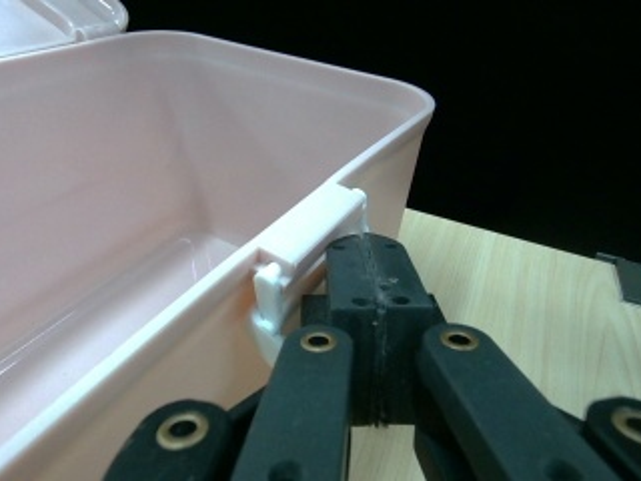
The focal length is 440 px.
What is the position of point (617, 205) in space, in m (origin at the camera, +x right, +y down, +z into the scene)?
(0.494, -0.058, 0.711)

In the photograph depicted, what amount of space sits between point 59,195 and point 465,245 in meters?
0.257

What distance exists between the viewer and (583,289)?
0.926 ft

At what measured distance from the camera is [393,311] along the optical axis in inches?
2.92

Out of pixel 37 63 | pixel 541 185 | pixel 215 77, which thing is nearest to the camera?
pixel 37 63

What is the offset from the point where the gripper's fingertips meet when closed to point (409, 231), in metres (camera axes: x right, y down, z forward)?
(0.056, -0.014, 0.211)

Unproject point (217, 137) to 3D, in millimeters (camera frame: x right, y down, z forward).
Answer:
(-62, -62, 261)

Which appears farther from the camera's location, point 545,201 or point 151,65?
point 545,201

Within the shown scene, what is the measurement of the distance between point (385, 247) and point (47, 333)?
211mm

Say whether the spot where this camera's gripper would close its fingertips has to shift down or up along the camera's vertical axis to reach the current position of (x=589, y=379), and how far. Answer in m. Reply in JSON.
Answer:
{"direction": "down", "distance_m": 0.066}

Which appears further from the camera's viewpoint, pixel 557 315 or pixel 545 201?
pixel 545 201

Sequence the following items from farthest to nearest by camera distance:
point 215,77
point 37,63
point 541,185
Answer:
point 541,185
point 215,77
point 37,63

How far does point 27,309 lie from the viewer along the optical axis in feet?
0.734

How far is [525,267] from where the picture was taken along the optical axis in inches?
11.74

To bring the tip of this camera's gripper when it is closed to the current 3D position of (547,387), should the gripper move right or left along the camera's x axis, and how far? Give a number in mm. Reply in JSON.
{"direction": "right", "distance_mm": 105}

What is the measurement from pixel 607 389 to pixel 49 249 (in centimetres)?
29.8

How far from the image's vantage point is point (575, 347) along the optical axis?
0.796 ft

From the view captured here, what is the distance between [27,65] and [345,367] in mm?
207

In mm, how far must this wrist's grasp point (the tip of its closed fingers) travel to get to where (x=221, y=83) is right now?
175

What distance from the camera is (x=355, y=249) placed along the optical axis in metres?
0.094

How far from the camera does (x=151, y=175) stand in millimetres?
266

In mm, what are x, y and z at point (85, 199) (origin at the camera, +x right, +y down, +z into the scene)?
(-126, -22, 234)

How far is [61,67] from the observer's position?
0.666 ft

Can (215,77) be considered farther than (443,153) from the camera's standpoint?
No

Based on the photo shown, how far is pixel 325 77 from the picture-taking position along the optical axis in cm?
21.0

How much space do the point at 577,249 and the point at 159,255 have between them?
2.466ft

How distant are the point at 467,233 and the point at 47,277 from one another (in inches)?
10.79
